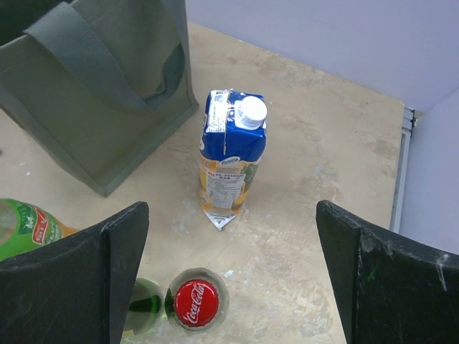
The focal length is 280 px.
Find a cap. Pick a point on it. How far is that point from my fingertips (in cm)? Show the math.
Where the fingertips would meet: at (232, 205), depth ≈ 15.0 cm
Cap: at (252, 112), depth ≈ 28.3 cm
Ahead = object depth - fingertip depth = 28.3 - 15.0 = 13.3 cm
Right of the fingertips ≈ 2.0 cm
Down from the fingertips ≈ -7.9 cm
Straight-line distance = √(ahead² + right² + down²) = √(13.3² + 2.0² + (-7.9)²) = 15.6 cm
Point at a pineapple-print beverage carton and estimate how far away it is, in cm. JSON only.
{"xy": [233, 139], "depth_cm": 28.9}
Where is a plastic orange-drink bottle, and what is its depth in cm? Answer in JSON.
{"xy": [27, 227], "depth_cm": 27.1}
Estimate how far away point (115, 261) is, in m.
0.108
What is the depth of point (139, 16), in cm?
27.8
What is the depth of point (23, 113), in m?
0.253
